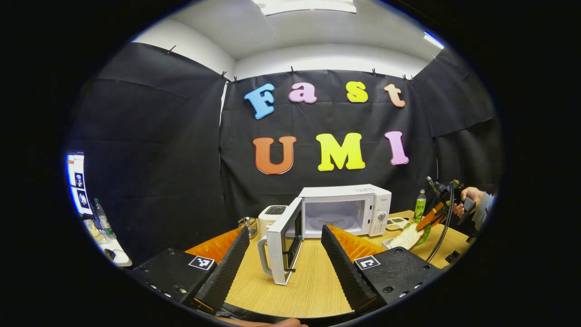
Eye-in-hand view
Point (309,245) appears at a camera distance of 50.9 cm.
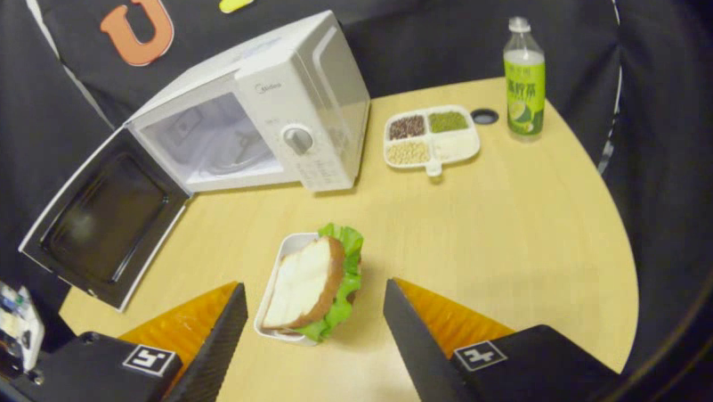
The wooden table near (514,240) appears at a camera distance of 32.1 cm.
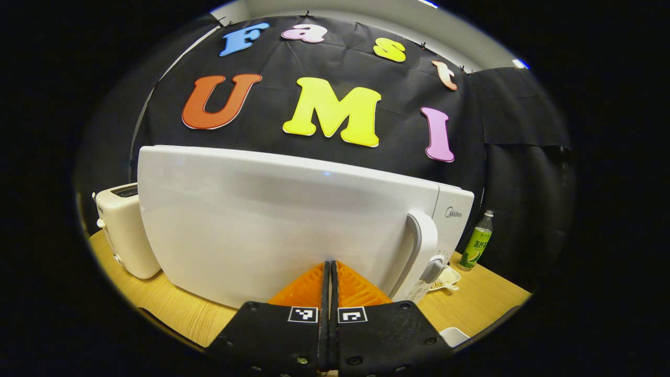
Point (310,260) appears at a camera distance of 12.4 cm.
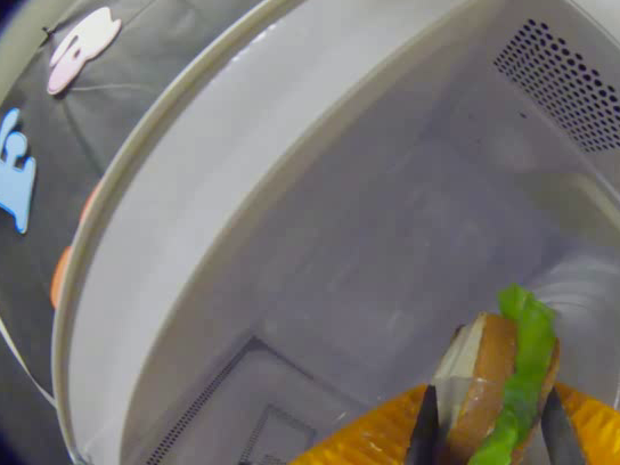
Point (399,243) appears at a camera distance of 40.9 cm.
